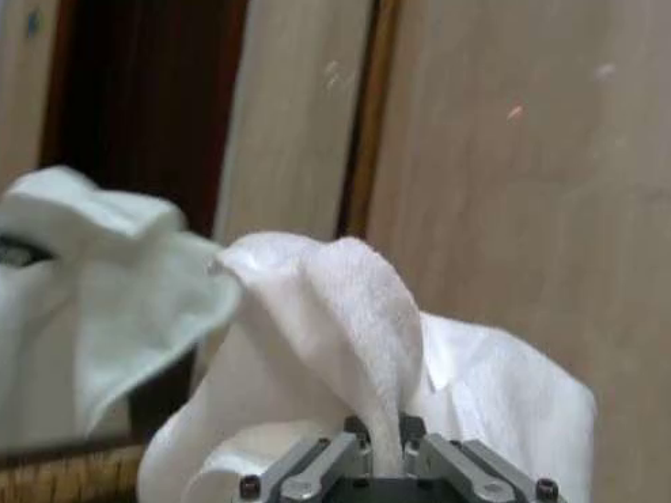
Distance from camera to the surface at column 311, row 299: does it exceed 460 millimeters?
No.
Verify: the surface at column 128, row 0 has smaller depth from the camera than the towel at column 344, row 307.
No.
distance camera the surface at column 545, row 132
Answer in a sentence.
The camera sees the surface at column 545, row 132 at a depth of 497 millimeters.
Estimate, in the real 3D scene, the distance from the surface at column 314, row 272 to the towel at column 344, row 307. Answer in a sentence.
Going straight from the surface at column 314, row 272 to the towel at column 344, row 307 covers 18 millimeters.
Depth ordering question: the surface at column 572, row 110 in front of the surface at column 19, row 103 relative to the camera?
Yes.
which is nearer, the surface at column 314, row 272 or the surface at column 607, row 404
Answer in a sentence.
Measured from the camera, the closer of the surface at column 314, row 272 and the surface at column 607, row 404 is the surface at column 314, row 272.
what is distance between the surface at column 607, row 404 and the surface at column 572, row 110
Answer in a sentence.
The actual distance between the surface at column 607, row 404 and the surface at column 572, row 110 is close to 238 millimeters.
